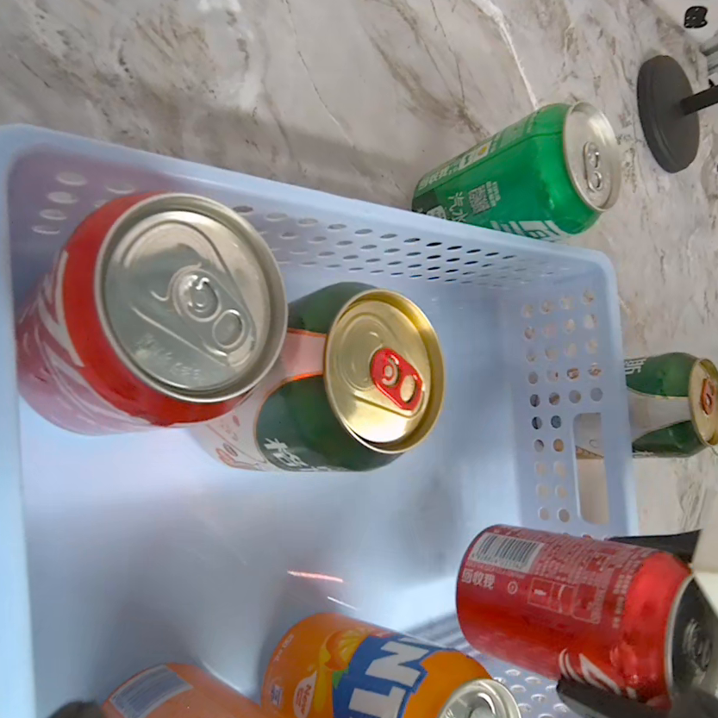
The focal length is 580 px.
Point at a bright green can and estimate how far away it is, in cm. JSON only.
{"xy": [532, 184], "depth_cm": 29.8}
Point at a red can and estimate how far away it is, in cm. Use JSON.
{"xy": [590, 610], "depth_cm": 24.1}
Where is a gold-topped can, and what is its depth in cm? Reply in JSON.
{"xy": [342, 406], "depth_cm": 19.0}
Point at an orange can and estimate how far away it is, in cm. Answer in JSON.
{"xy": [406, 711], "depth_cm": 21.0}
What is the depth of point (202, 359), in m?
0.16
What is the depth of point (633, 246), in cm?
56.1
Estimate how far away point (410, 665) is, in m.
0.23
